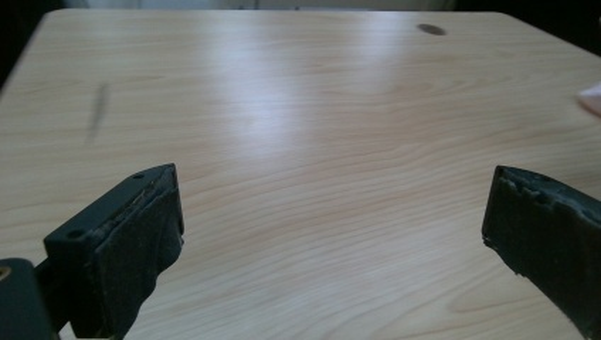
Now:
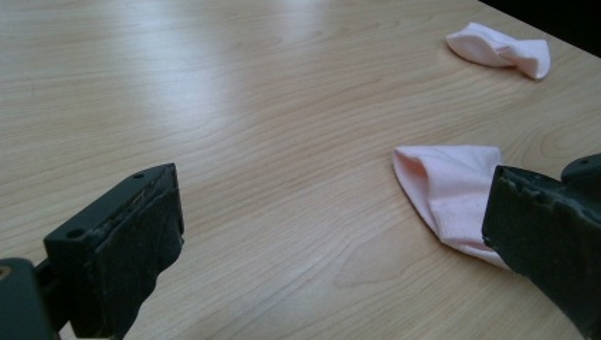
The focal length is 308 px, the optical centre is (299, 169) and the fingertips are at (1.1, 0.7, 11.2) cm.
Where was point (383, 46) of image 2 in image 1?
[518, 97]
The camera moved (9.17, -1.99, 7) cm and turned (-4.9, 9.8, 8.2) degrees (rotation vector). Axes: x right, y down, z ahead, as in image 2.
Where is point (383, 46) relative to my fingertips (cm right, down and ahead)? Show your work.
In image 1: (518, 97)
Lens distortion: small
Corrected for the turn = (518, 97) rotated by (4.9, -9.8, -8.2) degrees = (438, 52)
Disparity in x = 438 − 383 = 55 px
Pixels from centre = 438 − 299 = 139 px
Depth = (focal length × move right − pixels from centre × move ahead) ÷ disparity = (308 × 9.17 − 139 × 7) ÷ 55 = (2824.36 − 973) ÷ 55 = 1851.36 ÷ 55 = 33.7 cm
Right of the camera ≈ 9.3 cm
Down from the camera ≈ -13.6 cm
From the fingertips = (right, down, depth) − fingertips = (9.3, -13.6, 33.7) − (1.1, 0.7, 11.2) = (8.2, -14.3, 22.5) cm
Is that point where the fingertips would close? no
